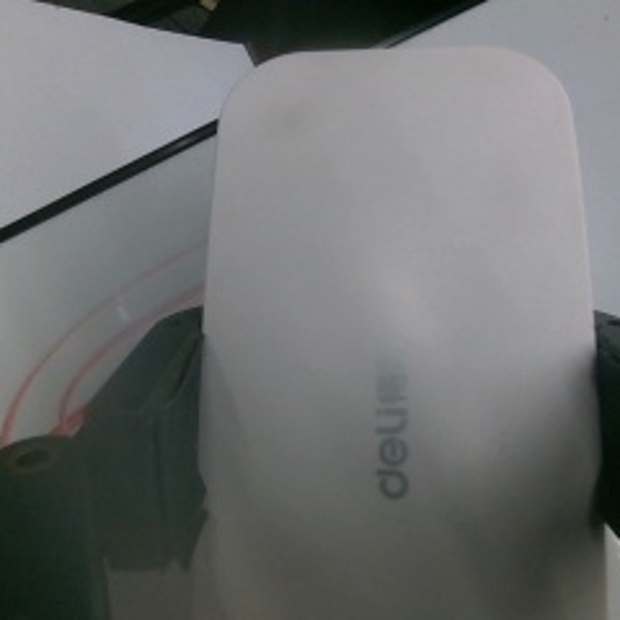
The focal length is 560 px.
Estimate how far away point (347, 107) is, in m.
0.092
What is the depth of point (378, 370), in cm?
8.2
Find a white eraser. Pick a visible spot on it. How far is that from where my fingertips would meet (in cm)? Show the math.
Where the fingertips would meet: at (379, 342), depth ≈ 11.2 cm
White eraser: at (399, 445), depth ≈ 8.0 cm
Ahead = object depth − fingertip depth = 8.0 − 11.2 = -3.2 cm
Right of the fingertips ≈ 0.0 cm
Down from the fingertips ≈ 1.3 cm
Straight-line distance = √(ahead² + right² + down²) = √((-3.2)² + 0.0² + 1.3²) = 3.5 cm
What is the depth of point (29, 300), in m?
0.124
